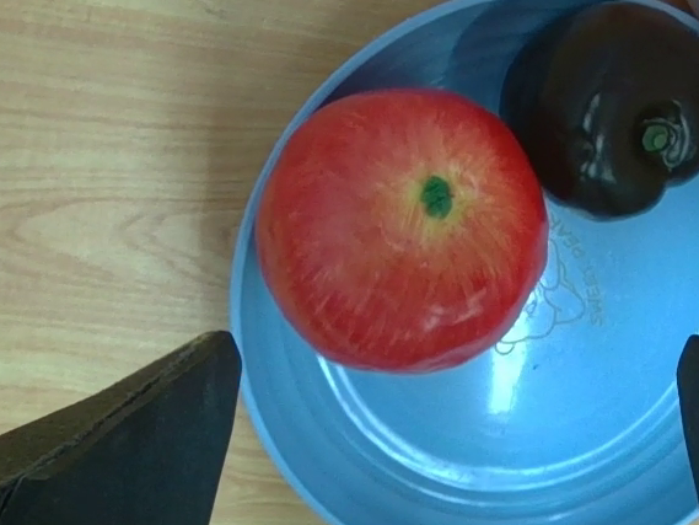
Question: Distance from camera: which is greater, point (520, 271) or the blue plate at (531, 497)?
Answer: The blue plate at (531, 497)

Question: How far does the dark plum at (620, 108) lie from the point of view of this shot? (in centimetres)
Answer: 20.3 cm

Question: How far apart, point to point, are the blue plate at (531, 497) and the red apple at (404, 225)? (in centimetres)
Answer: 14.9 cm

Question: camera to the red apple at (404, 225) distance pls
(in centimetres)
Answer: 18.7 cm

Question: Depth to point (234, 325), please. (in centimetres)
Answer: 24.1 cm

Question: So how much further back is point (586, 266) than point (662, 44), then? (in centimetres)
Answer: 7.1 cm

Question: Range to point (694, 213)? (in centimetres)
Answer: 27.1 cm

